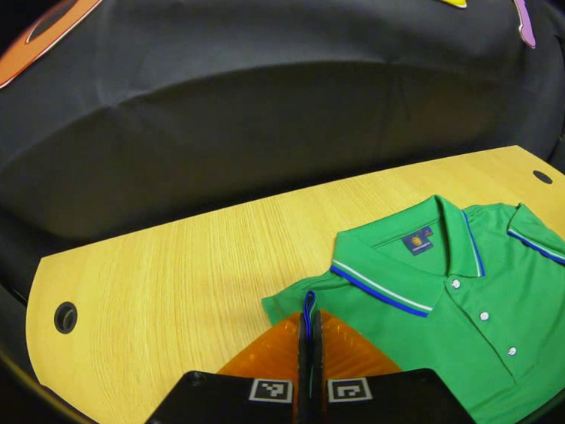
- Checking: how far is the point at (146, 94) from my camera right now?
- about 18.1 centimeters
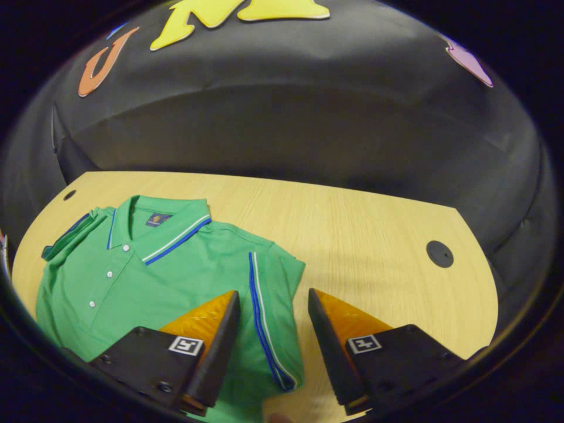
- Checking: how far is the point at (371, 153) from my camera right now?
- about 27.5 centimeters
